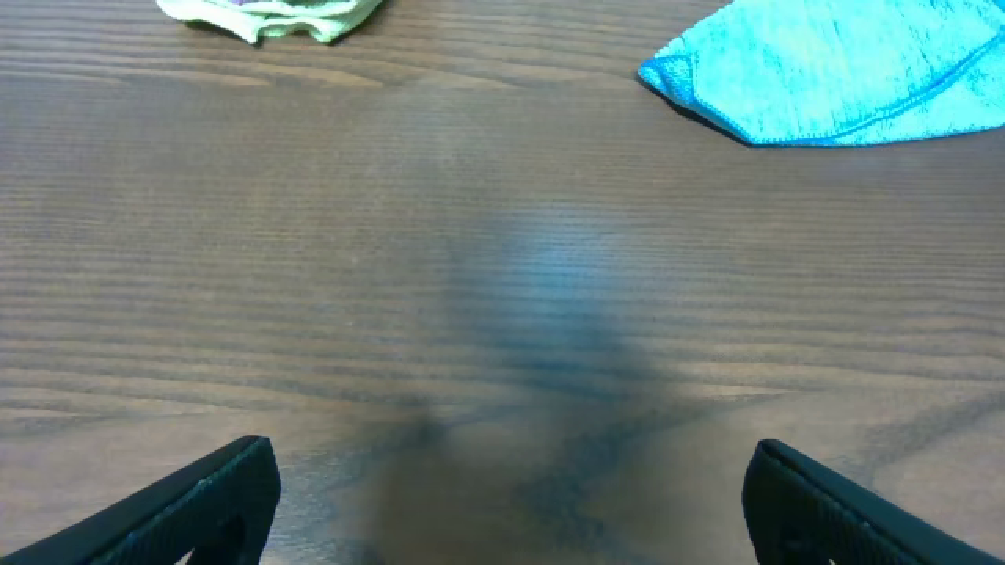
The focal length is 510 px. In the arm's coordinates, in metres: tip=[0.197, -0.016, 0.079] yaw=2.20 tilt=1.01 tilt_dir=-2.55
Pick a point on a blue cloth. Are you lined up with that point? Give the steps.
Blue cloth: at (801, 71)
Spot straight below the gripper: (486, 522)
Error right in the image ≈ 0.173 m
Error up in the image ≈ 0.234 m
Image right, in the arm's axes = (cos(yaw), sin(yaw)) = (cos(2.20), sin(2.20)) = (-0.589, 0.808)
Image up, in the arm's axes = (-sin(yaw), cos(yaw)) = (-0.808, -0.589)
Move = error right × image right + error up × image up = 0.173 × (-0.589, 0.808) + 0.234 × (-0.808, -0.589) = (-0.291, 0.002) m
Target = tip + move = (0.197, -0.016) + (-0.291, 0.002) = (-0.094, -0.014) m
Length of the move = √((-0.291)² + 0.002²) = 0.291 m
Lined up (within 0.02 m)? 0.291 ≥ 0.02, so no
